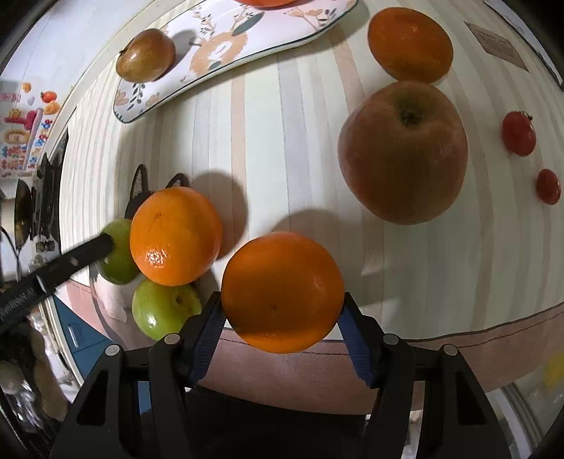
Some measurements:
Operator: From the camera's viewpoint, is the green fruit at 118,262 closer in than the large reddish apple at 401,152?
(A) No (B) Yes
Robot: A
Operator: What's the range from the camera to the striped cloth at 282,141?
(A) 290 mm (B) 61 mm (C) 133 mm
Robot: C
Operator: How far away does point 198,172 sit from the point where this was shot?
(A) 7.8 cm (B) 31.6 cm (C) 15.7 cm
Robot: C
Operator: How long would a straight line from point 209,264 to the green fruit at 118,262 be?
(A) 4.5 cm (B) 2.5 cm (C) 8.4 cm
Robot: C
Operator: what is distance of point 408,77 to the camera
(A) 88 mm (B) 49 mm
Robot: A
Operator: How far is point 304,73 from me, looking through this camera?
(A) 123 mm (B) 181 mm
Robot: A
